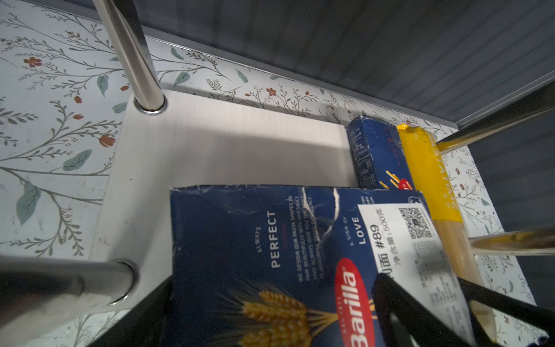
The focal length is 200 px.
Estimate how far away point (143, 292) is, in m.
0.151
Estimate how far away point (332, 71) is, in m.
0.437
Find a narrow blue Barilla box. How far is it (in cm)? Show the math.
Location: (375, 153)
Edges: (353, 163), (402, 148)
Size in pixels = sqrt((402 - 353)**2 + (163 - 148)**2) = 51 px
Actual size ~ 7.0 cm
Distance = focal length * actual size / size in pixels = 200 * 7.0 / 51 = 27.5 cm
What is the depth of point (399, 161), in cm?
25.9
